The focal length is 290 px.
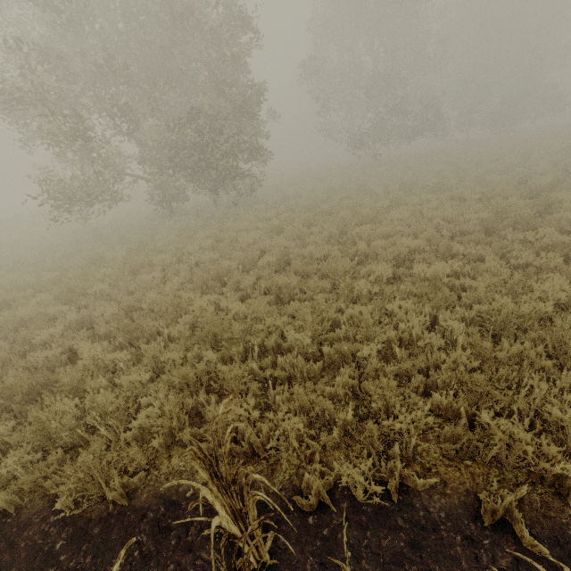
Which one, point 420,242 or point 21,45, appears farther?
point 21,45

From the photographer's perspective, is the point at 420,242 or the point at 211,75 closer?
the point at 420,242

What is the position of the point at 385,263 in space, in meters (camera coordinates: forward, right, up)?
(7.17, 2.52, 0.55)

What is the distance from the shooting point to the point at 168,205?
18719 mm

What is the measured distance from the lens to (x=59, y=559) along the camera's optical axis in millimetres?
3029

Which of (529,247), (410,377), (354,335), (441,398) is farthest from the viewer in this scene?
(529,247)

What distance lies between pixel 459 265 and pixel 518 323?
2765 mm

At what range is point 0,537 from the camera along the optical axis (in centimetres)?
331

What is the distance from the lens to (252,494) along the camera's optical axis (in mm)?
2113

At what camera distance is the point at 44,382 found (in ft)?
16.3

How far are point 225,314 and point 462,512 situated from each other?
17.1 ft

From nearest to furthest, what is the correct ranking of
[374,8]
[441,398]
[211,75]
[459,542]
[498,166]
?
[459,542] < [441,398] < [211,75] < [498,166] < [374,8]

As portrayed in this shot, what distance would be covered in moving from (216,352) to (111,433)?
197 cm

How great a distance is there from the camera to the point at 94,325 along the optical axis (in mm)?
7184

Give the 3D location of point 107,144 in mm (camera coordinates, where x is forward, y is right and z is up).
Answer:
(13242, -8256, 6518)

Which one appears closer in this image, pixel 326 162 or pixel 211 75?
pixel 211 75

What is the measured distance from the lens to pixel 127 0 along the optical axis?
51.2 ft

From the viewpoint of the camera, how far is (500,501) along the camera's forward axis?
2762 mm

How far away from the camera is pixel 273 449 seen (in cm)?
377

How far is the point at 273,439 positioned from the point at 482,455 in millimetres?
2475
